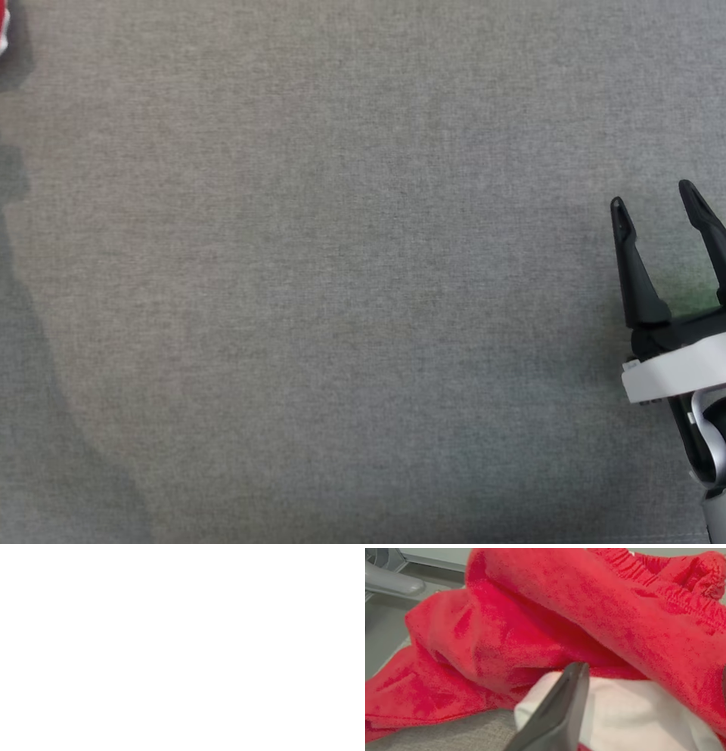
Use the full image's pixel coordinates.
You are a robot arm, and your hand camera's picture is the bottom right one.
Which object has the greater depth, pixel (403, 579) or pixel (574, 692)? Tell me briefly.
Of pixel (403, 579) and pixel (574, 692), the one with the larger depth is pixel (403, 579).
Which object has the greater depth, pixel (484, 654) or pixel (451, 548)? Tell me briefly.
Of pixel (484, 654) and pixel (451, 548), the one with the larger depth is pixel (451, 548).
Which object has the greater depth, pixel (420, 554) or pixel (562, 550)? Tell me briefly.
Of pixel (420, 554) and pixel (562, 550), the one with the larger depth is pixel (420, 554).
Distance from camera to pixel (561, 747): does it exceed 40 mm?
yes
